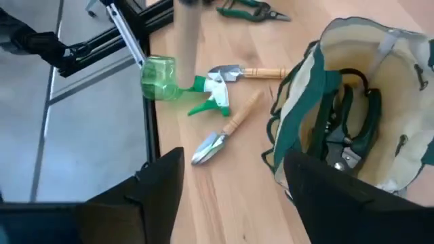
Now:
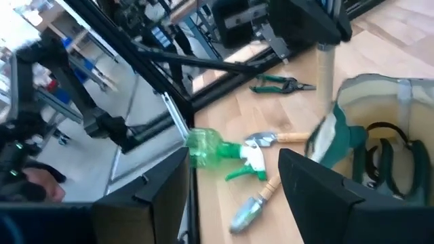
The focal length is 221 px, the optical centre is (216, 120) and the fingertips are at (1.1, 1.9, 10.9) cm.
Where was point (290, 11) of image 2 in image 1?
out of view
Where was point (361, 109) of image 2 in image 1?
[339, 53]
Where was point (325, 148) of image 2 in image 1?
[300, 93]
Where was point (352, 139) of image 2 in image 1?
[327, 86]
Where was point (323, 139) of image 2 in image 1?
[298, 84]
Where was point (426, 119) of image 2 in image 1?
[393, 71]
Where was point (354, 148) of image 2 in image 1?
[324, 93]
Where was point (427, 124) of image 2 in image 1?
[393, 76]
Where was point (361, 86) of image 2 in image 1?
[348, 29]
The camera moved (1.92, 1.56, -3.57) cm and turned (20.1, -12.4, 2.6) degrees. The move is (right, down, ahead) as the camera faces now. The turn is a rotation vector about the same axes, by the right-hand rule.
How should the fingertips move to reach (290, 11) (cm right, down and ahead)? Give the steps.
Match in image 1: out of view, so can't triangulate
Depth ≈ 21.7 cm
Right of the camera ≈ 7.4 cm
Down from the camera ≈ -10.9 cm
From the fingertips = (right, down, depth) − fingertips = (7.4, -10.9, 21.7) − (1.1, 1.9, 10.9) = (6.3, -12.8, 10.8) cm
Between the fingers? no
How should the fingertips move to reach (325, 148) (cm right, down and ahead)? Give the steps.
Match in image 1: (300, 93)
Lens distortion: small
Corrected for the turn = (300, 93) rotated by (-20.1, 12.4, -2.6) degrees = (363, 168)
Shift in x = 363 − 325 = 38 px
Pixels from centre = 363 − 216 = 147 px
Depth = (focal length × move right − pixels from centre × move ahead) ÷ shift = (221 × 1.92 − 147 × (-3.57)) ÷ 38 = (424.32 − (-524.79)) ÷ 38 = 949.11 ÷ 38 = 25.0 cm
Right of the camera ≈ 12.5 cm
Down from the camera ≈ 3.1 cm
From the fingertips = (right, down, depth) − fingertips = (12.5, 3.1, 25.0) − (1.1, 1.9, 10.9) = (11.4, 1.2, 14.1) cm
Between the fingers? no
